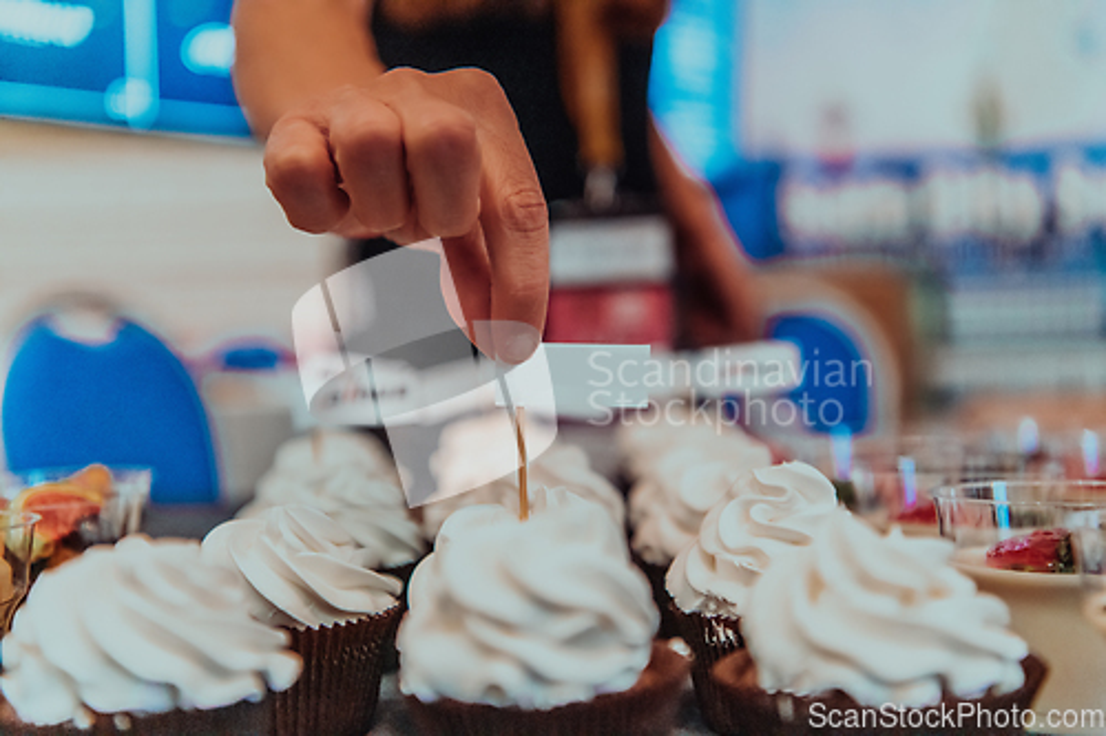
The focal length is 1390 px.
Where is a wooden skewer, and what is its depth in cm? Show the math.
Location: (523, 467)
Edges: (520, 407), (525, 520)
Size in the image = √((525 - 520)² + (520 - 407)²) = 113 px
Real size ≈ 3.3 cm
Distance from the camera = focal length · real size / size in the image = 1390 · 3.3 / 113 = 40.6 cm
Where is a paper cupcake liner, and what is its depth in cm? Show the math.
Location: (706, 653)
Edges: (700, 613), (715, 730)
Size in the image = √((715 - 700)² + (730 - 613)²) = 118 px
Real size ≈ 3.4 cm
Distance from the camera = focal length · real size / size in the image = 1390 · 3.4 / 118 = 40.1 cm
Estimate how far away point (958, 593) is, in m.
0.345
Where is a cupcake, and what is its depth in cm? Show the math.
Location: (870, 639)
Edges: (715, 666), (1025, 644)
Size in the image = √((1025 - 715)² + (666 - 644)²) = 311 px
Real size ≈ 7.6 cm
Distance from the camera = focal length · real size / size in the image = 1390 · 7.6 / 311 = 34.0 cm
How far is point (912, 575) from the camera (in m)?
0.349
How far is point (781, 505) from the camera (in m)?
0.422
